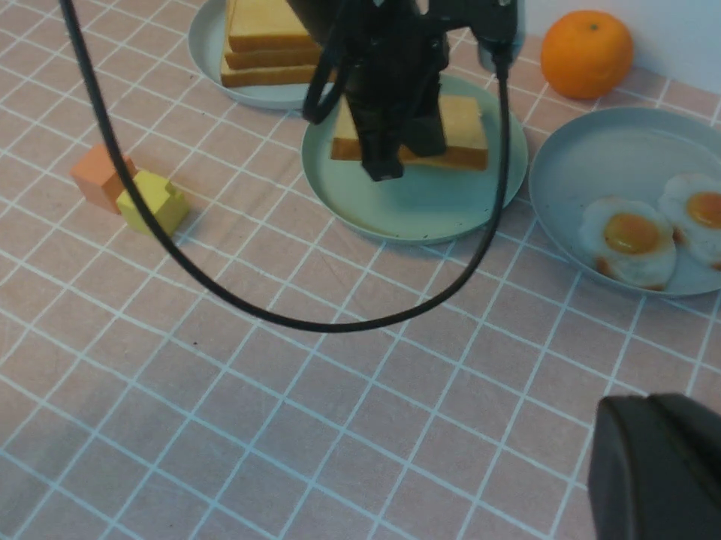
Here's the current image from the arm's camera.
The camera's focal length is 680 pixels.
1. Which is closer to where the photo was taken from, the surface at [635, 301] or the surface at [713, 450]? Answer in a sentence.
The surface at [635, 301] and the surface at [713, 450] differ in depth, and the closer of them is the surface at [713, 450].
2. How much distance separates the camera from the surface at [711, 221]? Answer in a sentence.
Relative to the camera, the surface at [711, 221] sits at a depth of 52.4 centimetres.
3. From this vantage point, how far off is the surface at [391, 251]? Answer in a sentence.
In camera coordinates, the surface at [391, 251] has a depth of 53.1 centimetres.
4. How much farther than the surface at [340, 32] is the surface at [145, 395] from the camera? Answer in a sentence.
From the camera, the surface at [145, 395] is more distant than the surface at [340, 32] by 9.7 centimetres.
